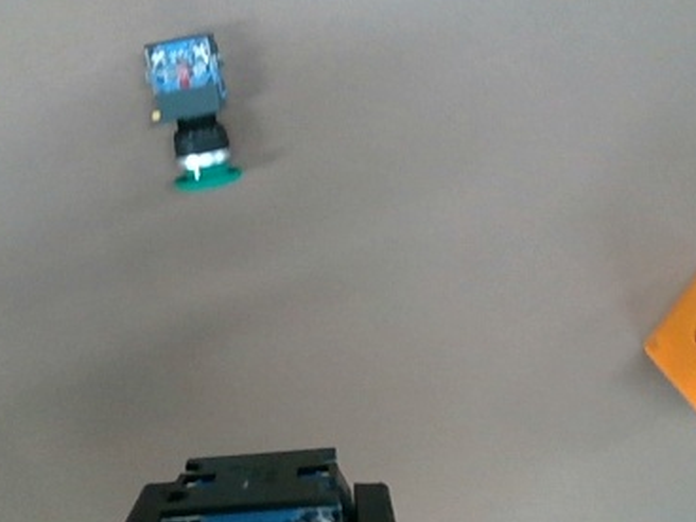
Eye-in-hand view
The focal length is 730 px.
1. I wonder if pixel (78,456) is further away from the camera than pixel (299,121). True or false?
true
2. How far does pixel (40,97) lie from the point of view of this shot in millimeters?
It's roughly 391 millimeters from the lens.
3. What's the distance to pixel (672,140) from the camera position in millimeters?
I'd estimate 413 millimeters.
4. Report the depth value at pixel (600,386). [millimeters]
467 millimeters from the camera.
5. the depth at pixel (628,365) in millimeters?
It's 463 millimeters away.
